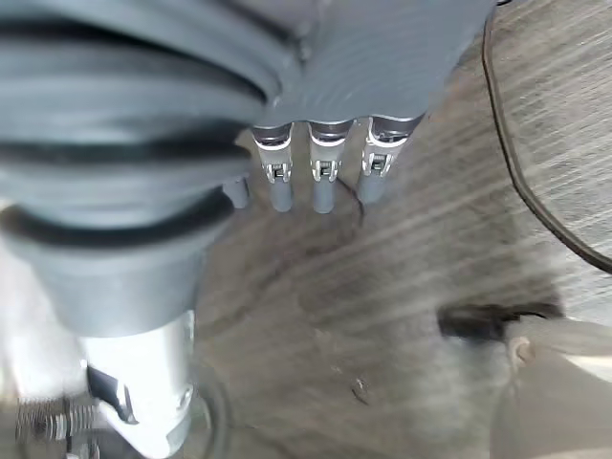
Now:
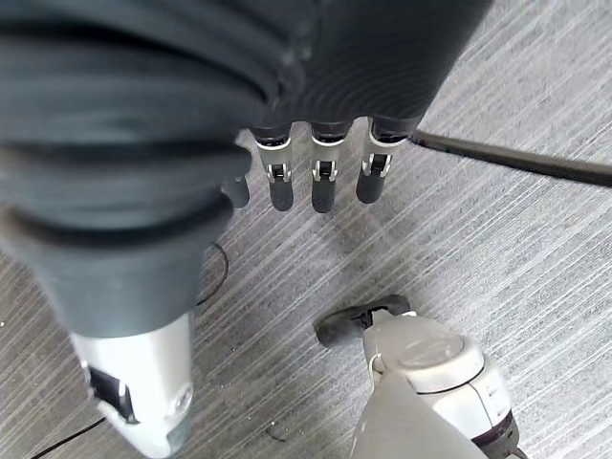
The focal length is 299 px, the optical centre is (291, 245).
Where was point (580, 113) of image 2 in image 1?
out of view
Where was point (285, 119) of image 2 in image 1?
on the gripper
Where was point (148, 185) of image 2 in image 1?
on the gripper
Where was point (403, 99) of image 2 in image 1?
on the gripper
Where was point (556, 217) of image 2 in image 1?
out of view
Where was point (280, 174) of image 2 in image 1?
on the gripper
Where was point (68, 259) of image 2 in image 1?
on the gripper
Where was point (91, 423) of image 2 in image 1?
hidden
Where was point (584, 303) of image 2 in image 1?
out of view
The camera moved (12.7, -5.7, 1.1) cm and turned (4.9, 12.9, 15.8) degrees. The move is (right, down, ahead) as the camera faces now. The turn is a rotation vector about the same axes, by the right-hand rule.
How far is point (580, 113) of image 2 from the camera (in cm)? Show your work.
Same point in image 1: out of view, so can't triangulate
Depth by eye ≈ 51.5 cm
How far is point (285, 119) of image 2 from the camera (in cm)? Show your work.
Same point in image 1: it moves with the camera, so can't triangulate
Depth by eye ≈ 7.8 cm
